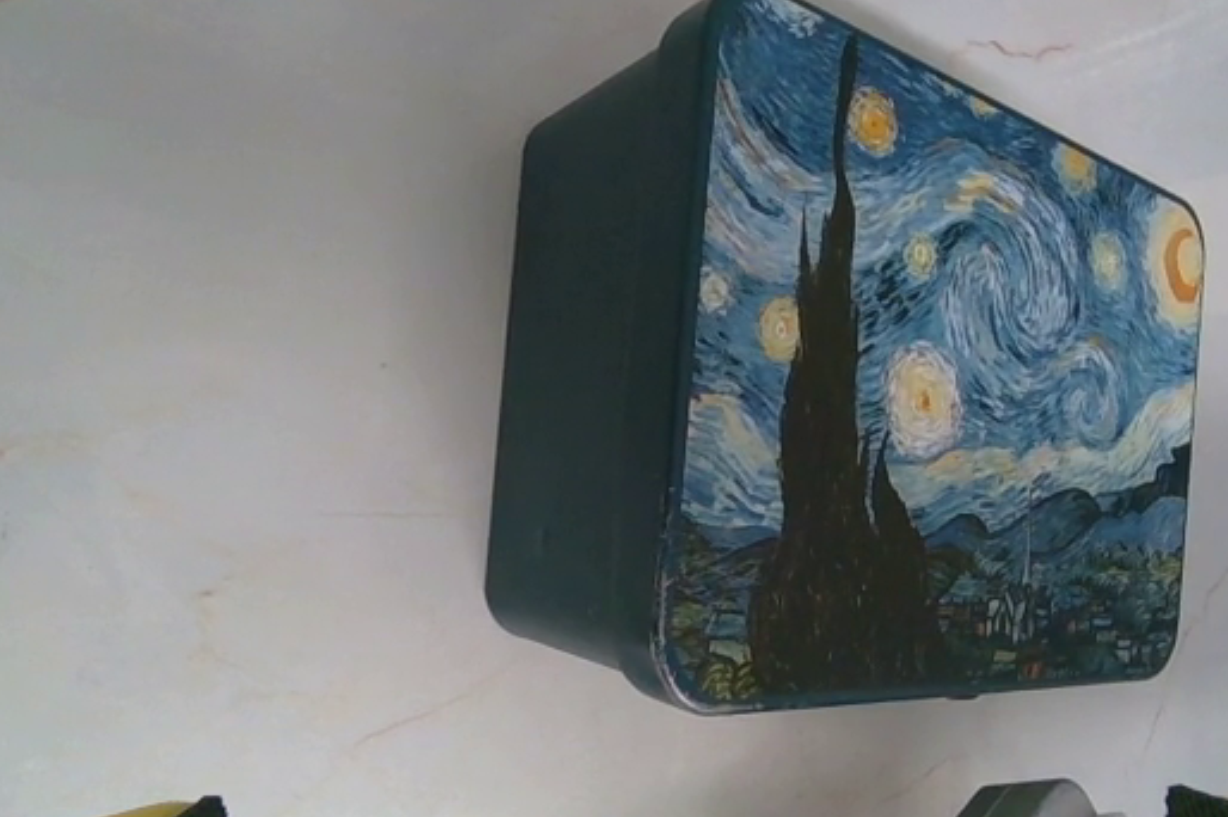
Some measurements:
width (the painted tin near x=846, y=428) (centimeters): 12.7
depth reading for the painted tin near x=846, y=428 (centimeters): 17.8
